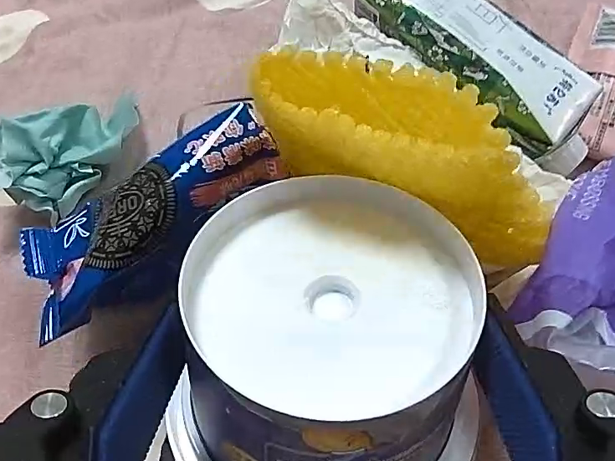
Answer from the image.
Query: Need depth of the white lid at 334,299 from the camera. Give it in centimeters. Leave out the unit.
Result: 10.1
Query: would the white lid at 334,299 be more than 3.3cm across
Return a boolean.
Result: true
